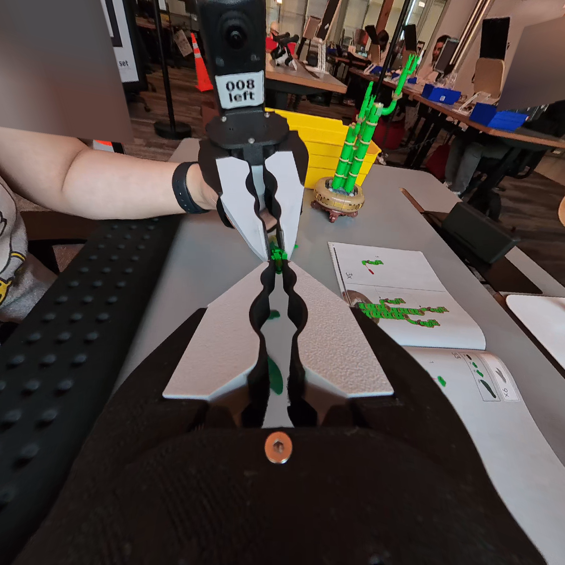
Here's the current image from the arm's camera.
closest to lens, the spot at pixel (541,202) or the spot at pixel (542,368):
The spot at pixel (542,368)
closest to lens, the spot at pixel (335,129) or the spot at pixel (349,76):
The spot at pixel (335,129)
closest to lens, the spot at pixel (94,307) or the spot at pixel (493,34):
The spot at pixel (94,307)
camera-to-spot at pixel (142,160) distance:
32 cm
